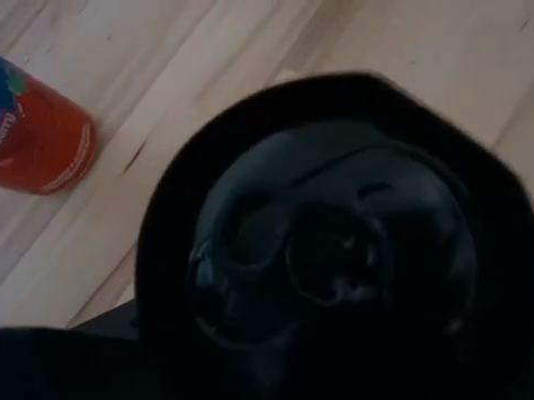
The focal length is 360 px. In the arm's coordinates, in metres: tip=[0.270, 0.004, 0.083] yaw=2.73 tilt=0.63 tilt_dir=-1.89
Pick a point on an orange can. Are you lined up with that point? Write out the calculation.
Orange can: pixel (29, 140)
Spot straight below the gripper: (351, 284)
Error right in the image ≈ -0.164 m
Error up in the image ≈ 0.071 m
Image right, in the arm's axes = (cos(yaw), sin(yaw)) = (cos(2.73), sin(2.73)) = (-0.916, 0.400)
Image up, in the arm's axes = (-sin(yaw), cos(yaw)) = (-0.400, -0.916)
Move = error right * image right + error up * image up = -0.164 * (-0.916, 0.400) + 0.071 * (-0.400, -0.916) = (0.122, -0.131) m
Target = tip + move = (0.270, 0.004) + (0.122, -0.131) = (0.392, -0.127) m
Distance to move = sqrt(0.122^2 + (-0.131)^2) = 0.179 m
Lined up (within 0.02 m)? 0.179 >= 0.02, so no
